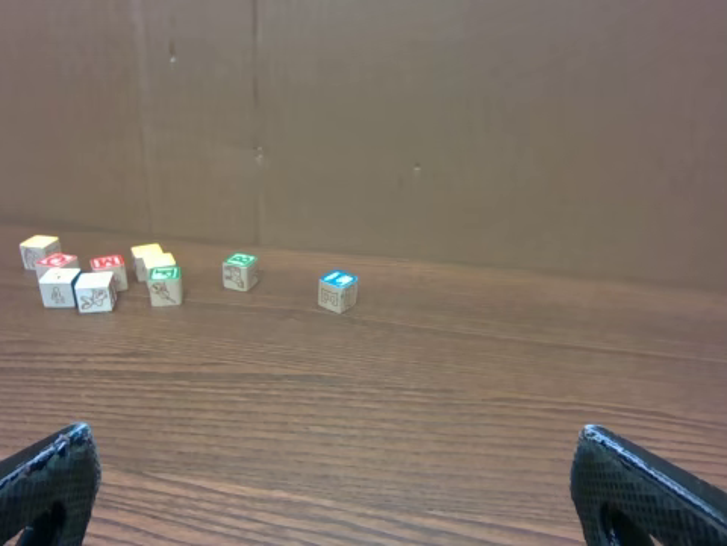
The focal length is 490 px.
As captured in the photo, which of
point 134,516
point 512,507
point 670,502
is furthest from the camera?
point 512,507

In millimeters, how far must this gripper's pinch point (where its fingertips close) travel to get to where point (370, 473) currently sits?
246

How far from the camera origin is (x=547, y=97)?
54.0 cm

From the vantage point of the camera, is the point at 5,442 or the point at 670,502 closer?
the point at 670,502

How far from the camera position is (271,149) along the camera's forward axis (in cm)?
58.8

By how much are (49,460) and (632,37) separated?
23.72 inches

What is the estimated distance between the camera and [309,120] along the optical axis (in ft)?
1.869

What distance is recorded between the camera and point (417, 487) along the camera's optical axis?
31.4cm

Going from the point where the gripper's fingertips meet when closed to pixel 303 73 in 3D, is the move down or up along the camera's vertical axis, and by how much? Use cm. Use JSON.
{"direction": "up", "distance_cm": 25.9}

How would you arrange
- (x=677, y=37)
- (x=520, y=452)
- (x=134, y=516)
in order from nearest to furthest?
1. (x=134, y=516)
2. (x=520, y=452)
3. (x=677, y=37)

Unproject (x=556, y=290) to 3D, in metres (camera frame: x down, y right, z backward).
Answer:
(0.020, 0.223, -0.584)

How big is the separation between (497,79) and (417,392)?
347 mm

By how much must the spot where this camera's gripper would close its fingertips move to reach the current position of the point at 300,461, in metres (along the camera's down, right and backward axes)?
(0.091, -0.036, -0.229)

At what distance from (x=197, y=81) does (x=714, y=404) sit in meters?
0.600

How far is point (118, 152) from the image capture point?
1.985 ft

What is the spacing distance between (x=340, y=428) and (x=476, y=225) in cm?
34.1

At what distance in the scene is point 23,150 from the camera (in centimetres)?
61.6

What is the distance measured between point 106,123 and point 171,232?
0.157 m

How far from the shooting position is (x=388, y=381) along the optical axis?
0.408 m

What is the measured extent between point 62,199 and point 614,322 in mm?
697

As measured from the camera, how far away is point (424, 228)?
61.5 cm

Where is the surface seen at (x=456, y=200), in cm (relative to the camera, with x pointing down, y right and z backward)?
(-8.6, 11.1, -59.7)

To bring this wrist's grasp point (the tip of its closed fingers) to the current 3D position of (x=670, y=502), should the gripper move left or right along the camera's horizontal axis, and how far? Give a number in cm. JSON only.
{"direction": "right", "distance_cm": 4.9}

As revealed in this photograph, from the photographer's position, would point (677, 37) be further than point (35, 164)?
No

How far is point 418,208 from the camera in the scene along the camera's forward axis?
1.983 feet

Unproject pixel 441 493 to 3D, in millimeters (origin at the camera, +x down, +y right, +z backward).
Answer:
(138, 48, -311)

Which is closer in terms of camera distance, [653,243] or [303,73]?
[303,73]
